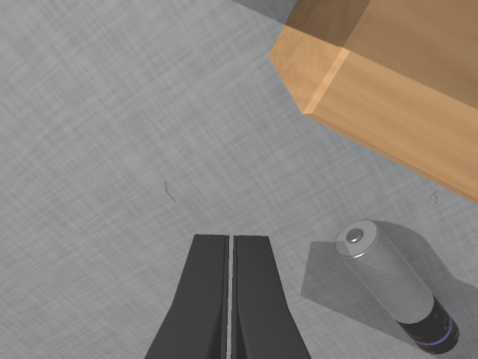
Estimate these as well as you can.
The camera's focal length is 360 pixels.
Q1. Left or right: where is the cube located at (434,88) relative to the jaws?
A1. Right

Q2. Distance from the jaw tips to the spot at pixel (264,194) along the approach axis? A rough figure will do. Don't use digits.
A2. Two centimetres

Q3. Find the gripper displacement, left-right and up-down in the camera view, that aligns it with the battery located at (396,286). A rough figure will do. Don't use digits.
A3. Five centimetres to the right, one centimetre down

